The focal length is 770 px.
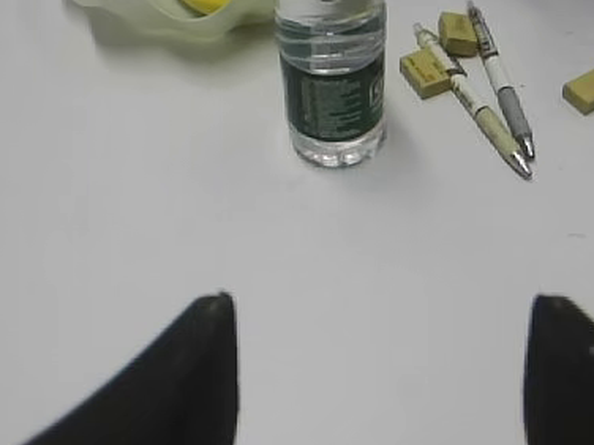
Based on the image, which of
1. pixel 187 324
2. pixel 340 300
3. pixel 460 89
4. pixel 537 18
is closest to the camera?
pixel 187 324

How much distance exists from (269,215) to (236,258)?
3.2 centimetres

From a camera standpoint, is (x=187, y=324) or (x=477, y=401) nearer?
(x=187, y=324)

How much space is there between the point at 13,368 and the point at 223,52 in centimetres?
23.7

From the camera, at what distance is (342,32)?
1.224ft

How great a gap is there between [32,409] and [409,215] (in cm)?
20.9

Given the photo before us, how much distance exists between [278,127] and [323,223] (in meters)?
0.079

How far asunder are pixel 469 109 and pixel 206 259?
0.611 ft

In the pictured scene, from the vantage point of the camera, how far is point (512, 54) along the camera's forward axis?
0.500 meters

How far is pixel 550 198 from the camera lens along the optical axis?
0.429m

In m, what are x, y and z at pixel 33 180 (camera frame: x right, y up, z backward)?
(-0.151, 0.025, -0.464)

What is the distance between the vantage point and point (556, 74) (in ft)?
1.596

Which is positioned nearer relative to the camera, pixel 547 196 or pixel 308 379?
pixel 308 379

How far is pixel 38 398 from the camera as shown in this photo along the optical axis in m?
0.384

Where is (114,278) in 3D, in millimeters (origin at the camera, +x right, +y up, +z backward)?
(-94, -28, -420)

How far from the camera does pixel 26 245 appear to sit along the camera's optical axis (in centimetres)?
43.7

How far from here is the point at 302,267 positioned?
415mm

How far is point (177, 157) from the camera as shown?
1.533ft

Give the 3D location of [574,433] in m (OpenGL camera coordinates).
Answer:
(0.034, -0.026, -0.096)

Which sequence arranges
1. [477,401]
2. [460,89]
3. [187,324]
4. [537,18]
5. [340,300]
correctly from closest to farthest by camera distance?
[187,324] → [477,401] → [340,300] → [460,89] → [537,18]

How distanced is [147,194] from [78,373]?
0.108 m

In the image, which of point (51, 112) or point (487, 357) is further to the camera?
point (51, 112)

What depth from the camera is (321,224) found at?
0.430m
